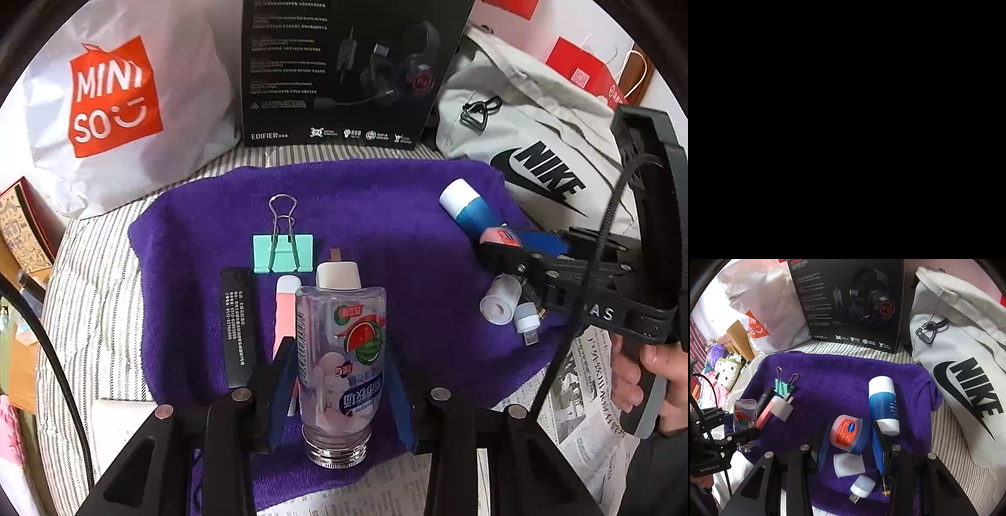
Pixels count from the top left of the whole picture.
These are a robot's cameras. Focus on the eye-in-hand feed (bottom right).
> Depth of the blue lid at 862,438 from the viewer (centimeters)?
10.3 cm or so.
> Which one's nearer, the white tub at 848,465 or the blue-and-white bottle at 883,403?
The white tub is nearer the lens.
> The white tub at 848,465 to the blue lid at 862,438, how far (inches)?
Just about 1.5 in.
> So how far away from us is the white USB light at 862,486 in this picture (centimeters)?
The camera is 10.3 cm from the white USB light at 862,486.
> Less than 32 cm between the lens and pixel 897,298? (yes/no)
yes
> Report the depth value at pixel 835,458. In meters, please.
0.121 m, roughly.
